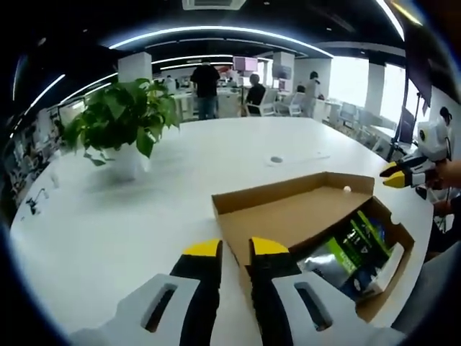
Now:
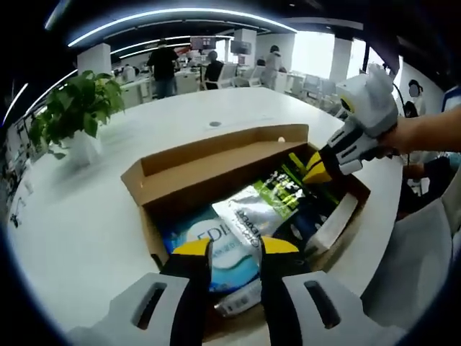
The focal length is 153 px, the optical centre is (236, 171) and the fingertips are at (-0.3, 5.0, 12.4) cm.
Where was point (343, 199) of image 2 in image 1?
[393, 250]
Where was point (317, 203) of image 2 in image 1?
[374, 256]
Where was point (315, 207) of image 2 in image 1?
[372, 261]
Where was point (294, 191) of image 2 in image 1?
[360, 247]
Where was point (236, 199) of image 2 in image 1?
[313, 258]
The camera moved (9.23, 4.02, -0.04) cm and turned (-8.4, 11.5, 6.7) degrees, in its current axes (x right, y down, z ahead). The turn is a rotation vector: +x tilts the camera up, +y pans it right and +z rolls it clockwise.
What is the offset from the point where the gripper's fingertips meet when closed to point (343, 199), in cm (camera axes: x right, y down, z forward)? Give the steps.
Same point in image 1: (393, 250)
Lens distortion: too large to triangulate
Depth by eye: about 19.3 cm
Right of the camera: about 16.7 cm
Down from the camera: about 4.3 cm
From the fingertips = (right, down, depth) - fingertips = (16.7, 4.3, 19.3) - (-0.3, 5.0, 12.4) = (17.0, -0.7, 6.9) cm
Is that point where the fingertips would close? no
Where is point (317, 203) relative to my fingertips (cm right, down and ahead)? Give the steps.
Same point in image 1: (374, 256)
Lens distortion: too large to triangulate
Depth by eye: about 20.0 cm
Right of the camera: about 12.0 cm
Down from the camera: about 4.7 cm
From the fingertips = (right, down, depth) - fingertips = (12.0, 4.7, 20.0) - (-0.3, 5.0, 12.4) = (12.3, -0.3, 7.6) cm
Is that point where the fingertips would close? no
